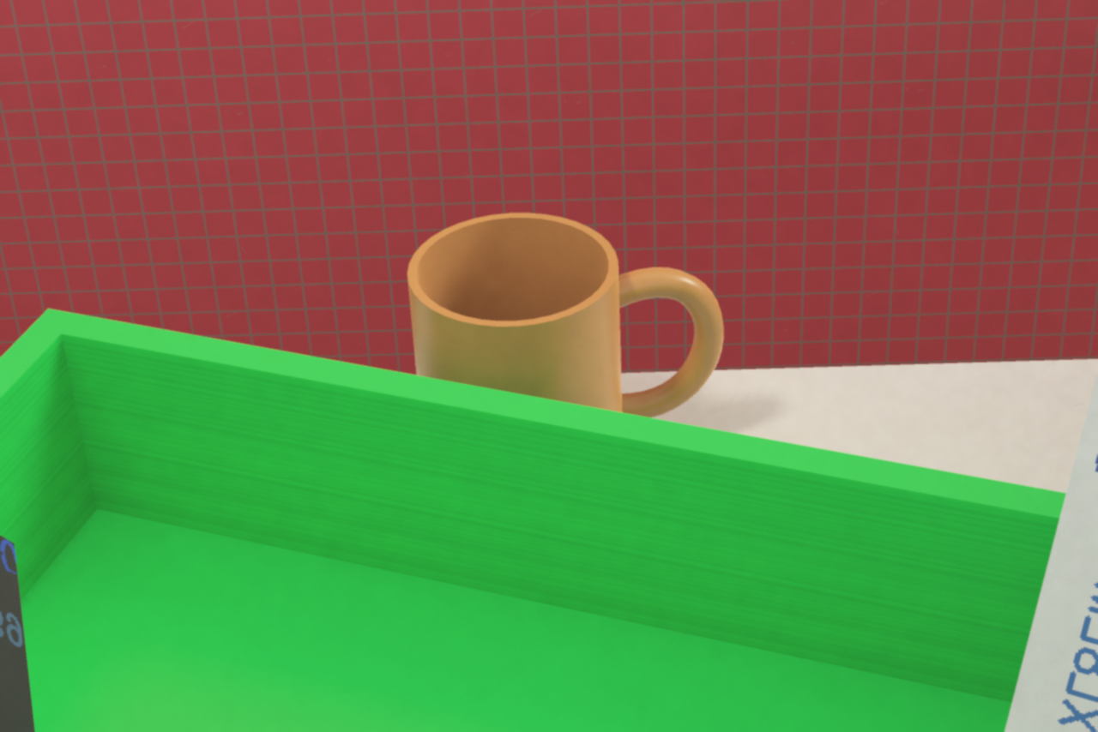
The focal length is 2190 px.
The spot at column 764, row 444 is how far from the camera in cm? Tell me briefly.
Approximately 63.7 centimetres.

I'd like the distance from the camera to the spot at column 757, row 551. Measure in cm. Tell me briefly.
Close to 65.0 centimetres.

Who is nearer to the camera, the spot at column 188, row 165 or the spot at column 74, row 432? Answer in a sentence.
It's the spot at column 74, row 432.

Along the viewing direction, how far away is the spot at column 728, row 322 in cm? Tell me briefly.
106.2 centimetres from the camera.

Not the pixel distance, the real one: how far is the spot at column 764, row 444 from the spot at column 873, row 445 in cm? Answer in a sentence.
They're about 13.1 centimetres apart.

